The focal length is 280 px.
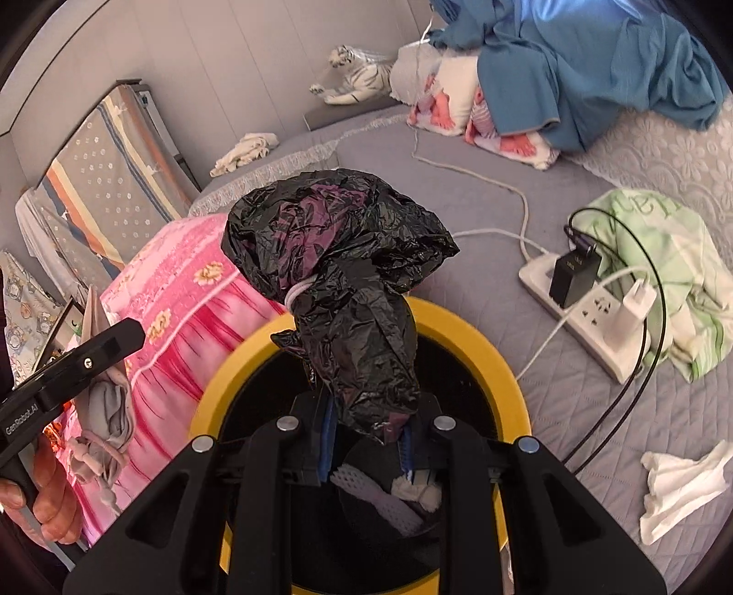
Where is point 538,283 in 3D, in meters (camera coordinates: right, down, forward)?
(0.215, -0.018, 0.306)

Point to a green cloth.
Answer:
[664,247]

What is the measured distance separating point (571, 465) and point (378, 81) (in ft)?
7.607

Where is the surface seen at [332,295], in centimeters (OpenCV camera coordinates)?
(-1.2, -0.1, 9.4)

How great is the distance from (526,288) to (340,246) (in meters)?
0.306

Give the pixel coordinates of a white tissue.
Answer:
(678, 481)

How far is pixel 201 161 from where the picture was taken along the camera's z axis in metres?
1.933

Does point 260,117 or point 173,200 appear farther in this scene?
point 260,117

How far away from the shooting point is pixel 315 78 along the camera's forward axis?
1.722 metres

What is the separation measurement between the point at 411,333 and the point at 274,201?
0.086 meters

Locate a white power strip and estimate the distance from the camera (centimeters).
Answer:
[591, 316], 24.6 centimeters

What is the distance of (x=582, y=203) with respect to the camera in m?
0.430

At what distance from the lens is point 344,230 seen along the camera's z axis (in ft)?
0.358

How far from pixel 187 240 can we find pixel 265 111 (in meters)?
2.013

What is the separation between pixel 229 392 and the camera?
236 mm

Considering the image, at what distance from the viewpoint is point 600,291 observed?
0.849ft

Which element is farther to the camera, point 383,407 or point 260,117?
point 260,117

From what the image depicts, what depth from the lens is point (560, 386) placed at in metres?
0.232

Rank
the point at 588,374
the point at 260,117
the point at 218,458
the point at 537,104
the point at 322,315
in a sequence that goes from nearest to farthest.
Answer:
1. the point at 218,458
2. the point at 322,315
3. the point at 588,374
4. the point at 537,104
5. the point at 260,117

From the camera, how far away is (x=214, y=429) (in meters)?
0.211

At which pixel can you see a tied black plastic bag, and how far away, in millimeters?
(339, 256), 106 millimeters
